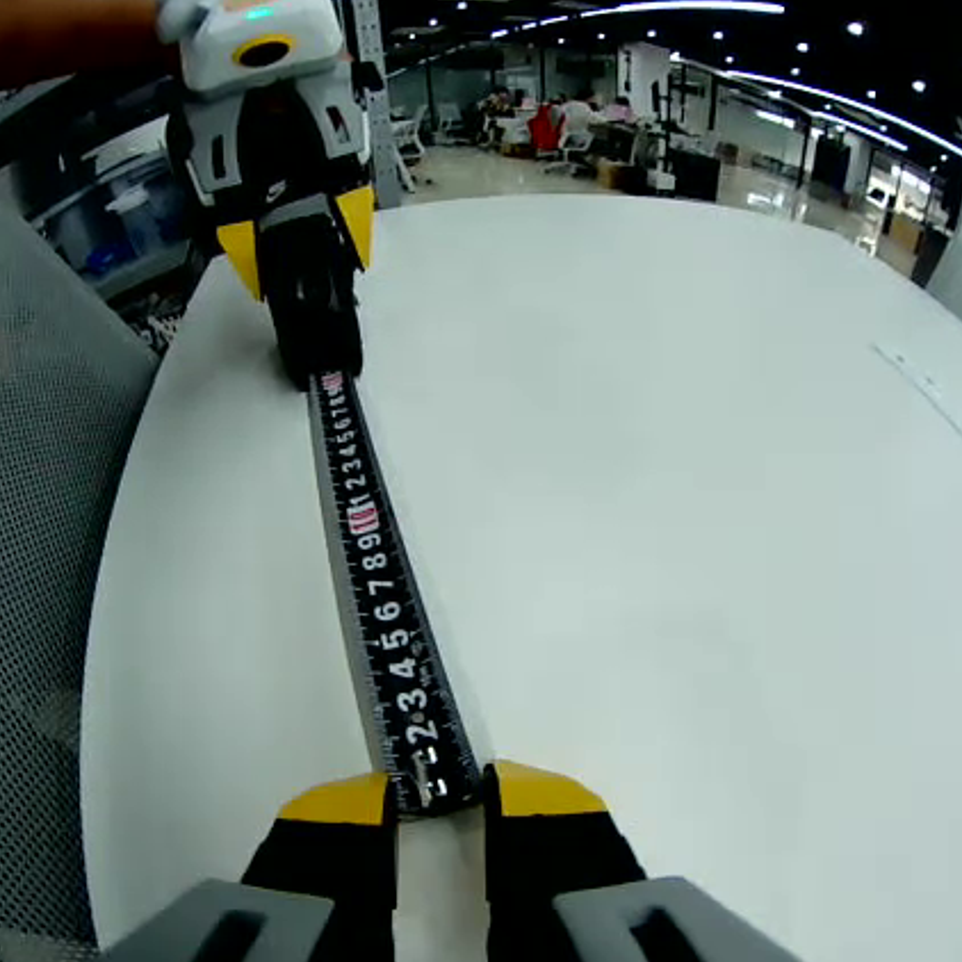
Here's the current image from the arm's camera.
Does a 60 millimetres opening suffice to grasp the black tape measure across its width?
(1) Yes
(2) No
(1) Yes
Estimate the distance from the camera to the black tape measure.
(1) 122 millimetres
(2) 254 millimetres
(1) 122 millimetres
